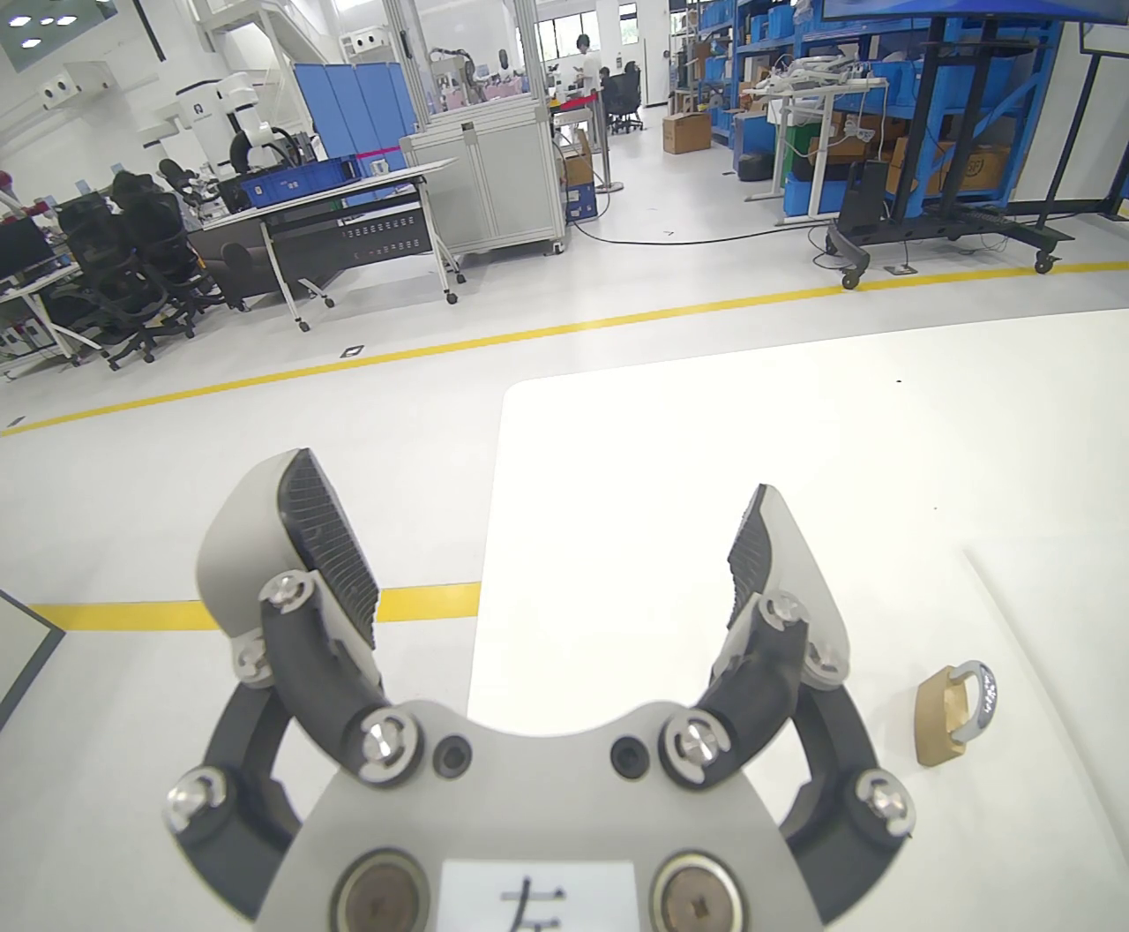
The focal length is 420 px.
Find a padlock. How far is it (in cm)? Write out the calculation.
Pixel: (950, 713)
Endpoints: (955, 667), (955, 758)
Apparent span = 758 - 667 = 91 px
True span: about 4.4 cm
Depth = focal length * true span / apparent span = 420 * 4.4 / 91 = 20.3 cm
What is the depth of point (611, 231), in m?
3.260
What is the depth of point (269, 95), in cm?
524.9
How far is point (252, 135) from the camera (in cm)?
273.5
